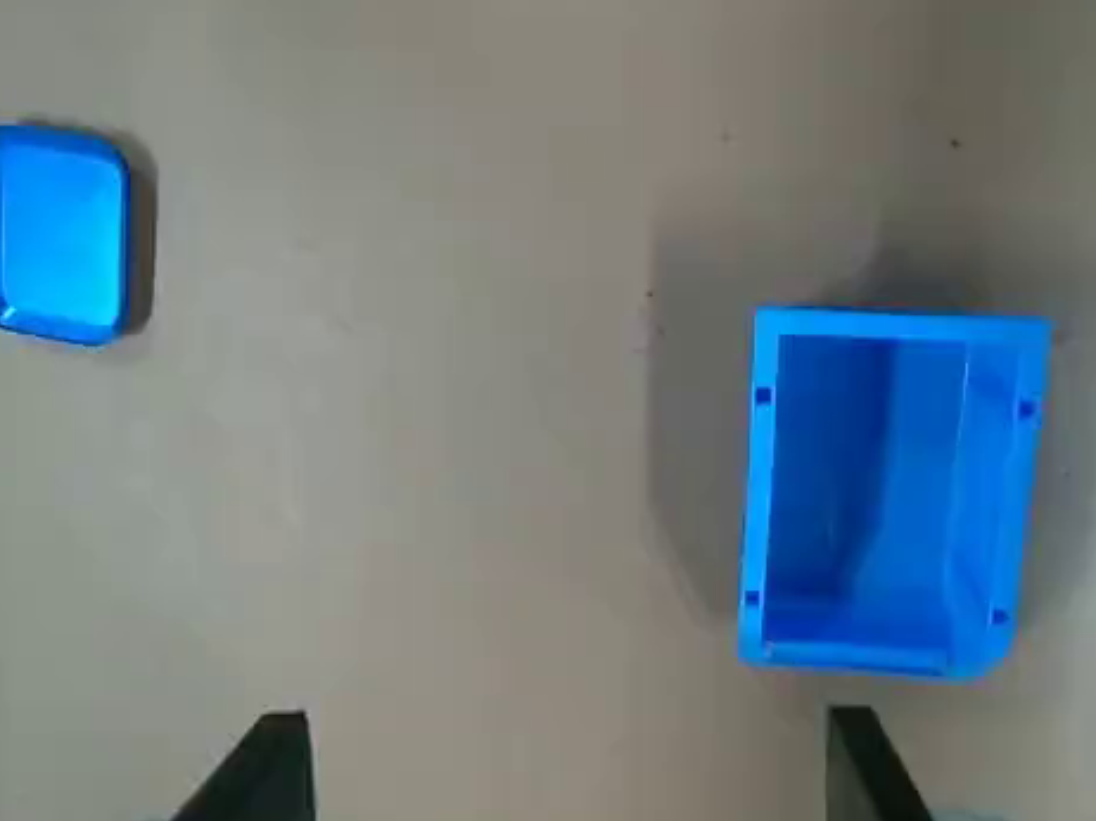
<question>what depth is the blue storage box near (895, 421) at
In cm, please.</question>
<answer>44.1 cm</answer>
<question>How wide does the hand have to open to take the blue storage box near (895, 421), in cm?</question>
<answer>11.1 cm</answer>
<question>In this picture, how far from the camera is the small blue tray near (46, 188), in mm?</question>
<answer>477 mm</answer>
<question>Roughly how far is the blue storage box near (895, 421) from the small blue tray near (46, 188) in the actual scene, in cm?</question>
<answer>45.1 cm</answer>
